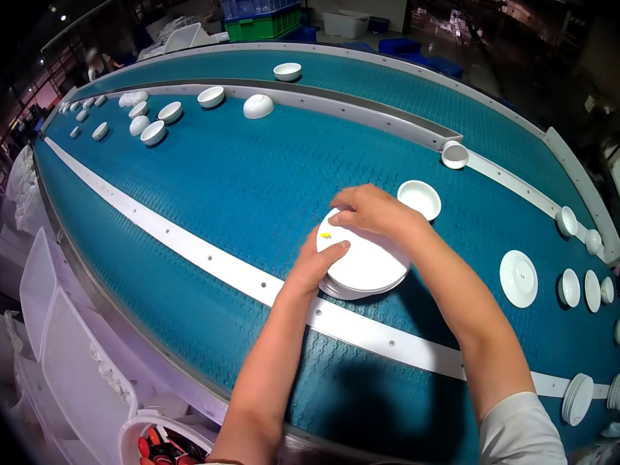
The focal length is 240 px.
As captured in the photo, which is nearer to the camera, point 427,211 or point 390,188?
point 427,211

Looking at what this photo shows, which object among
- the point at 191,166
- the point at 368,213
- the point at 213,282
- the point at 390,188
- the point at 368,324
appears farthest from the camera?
the point at 191,166

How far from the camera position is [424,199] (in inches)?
18.25

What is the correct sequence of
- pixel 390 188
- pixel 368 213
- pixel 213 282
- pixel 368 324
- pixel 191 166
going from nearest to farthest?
pixel 368 213 → pixel 368 324 → pixel 213 282 → pixel 390 188 → pixel 191 166

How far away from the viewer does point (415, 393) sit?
1.109ft

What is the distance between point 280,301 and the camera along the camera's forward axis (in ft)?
1.05

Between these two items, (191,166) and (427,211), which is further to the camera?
(191,166)

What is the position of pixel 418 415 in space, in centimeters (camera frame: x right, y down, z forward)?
(19.8, 34.2, 31.5)

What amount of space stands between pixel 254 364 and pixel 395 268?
0.24 metres

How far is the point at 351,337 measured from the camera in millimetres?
399

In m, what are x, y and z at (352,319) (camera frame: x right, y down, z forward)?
(0.078, 0.161, 0.416)

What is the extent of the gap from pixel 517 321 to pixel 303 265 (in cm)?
51.5

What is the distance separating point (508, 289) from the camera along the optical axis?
0.41 meters

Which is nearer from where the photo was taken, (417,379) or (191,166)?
(417,379)

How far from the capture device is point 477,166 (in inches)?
22.18

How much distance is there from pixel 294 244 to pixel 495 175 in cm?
62.4

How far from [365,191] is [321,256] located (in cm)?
11.3

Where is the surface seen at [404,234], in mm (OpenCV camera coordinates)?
(121, 1, 293)

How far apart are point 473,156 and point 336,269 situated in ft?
1.90

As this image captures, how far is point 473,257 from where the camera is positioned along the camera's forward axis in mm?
448

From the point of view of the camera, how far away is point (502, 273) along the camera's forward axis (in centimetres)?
42.4

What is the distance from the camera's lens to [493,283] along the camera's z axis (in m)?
0.42

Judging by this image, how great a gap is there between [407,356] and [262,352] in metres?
0.27
